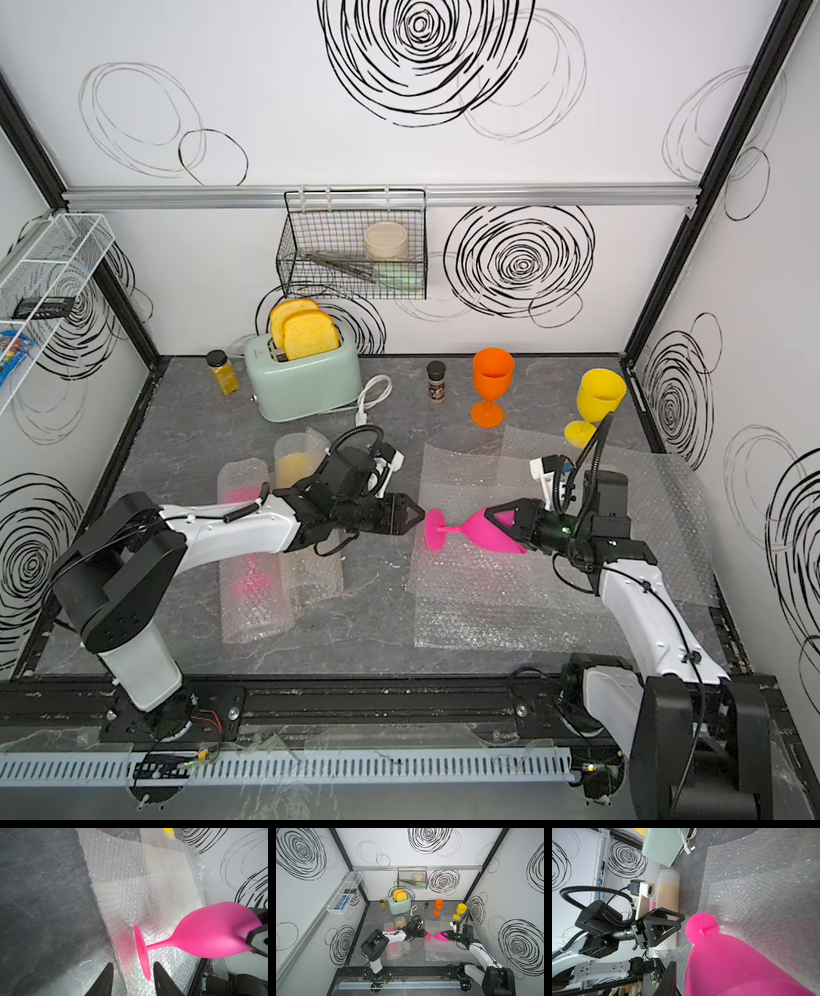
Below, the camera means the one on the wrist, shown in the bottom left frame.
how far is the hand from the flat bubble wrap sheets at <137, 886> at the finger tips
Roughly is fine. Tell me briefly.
143 mm, roughly.
